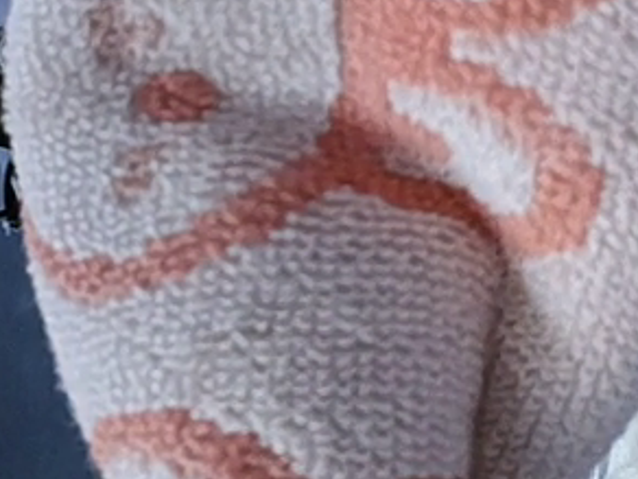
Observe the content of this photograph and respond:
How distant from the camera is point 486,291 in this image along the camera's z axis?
0.201 ft

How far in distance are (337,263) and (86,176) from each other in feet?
0.074

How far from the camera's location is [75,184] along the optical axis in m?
0.061

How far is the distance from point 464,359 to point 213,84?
3.1cm

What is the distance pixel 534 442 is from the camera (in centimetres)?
6.6

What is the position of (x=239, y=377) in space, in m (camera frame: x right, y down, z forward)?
(-0.006, 0.010, 0.055)

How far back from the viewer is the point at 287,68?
0.060 meters

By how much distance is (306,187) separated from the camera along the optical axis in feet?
0.191

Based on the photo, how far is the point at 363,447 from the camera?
5.4 cm

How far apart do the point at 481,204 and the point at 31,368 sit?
1.911ft

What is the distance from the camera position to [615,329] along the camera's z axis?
0.198ft

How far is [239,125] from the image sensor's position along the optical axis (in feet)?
0.197

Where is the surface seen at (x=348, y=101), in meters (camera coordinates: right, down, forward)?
(0.002, -0.011, 0.060)

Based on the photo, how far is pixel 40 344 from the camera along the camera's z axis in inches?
22.32

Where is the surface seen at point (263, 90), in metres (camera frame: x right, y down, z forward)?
(-0.005, -0.012, 0.061)

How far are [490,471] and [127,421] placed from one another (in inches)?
1.34
